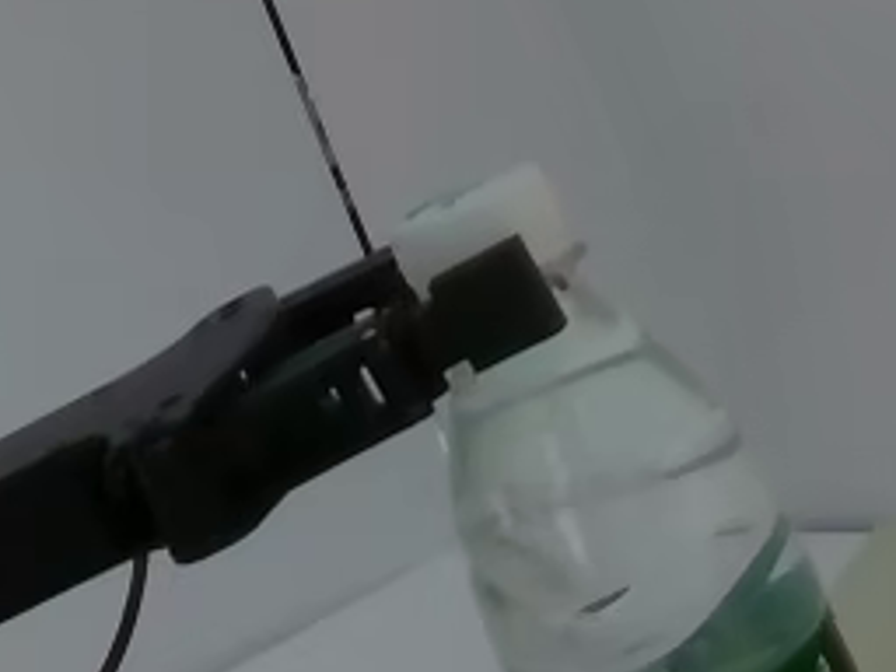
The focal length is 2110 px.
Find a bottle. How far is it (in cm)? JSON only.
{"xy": [652, 603], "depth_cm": 37.4}
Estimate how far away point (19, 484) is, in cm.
39.6
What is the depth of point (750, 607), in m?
0.373
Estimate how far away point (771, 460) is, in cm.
81.0
